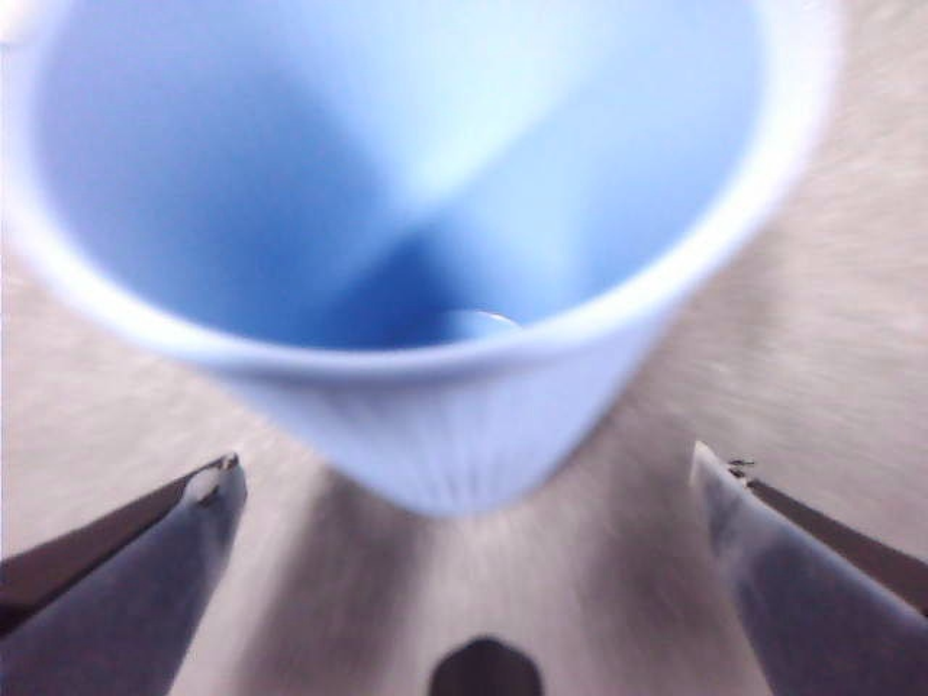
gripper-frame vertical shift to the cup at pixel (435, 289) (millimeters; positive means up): 26
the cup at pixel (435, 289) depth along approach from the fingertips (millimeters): 43
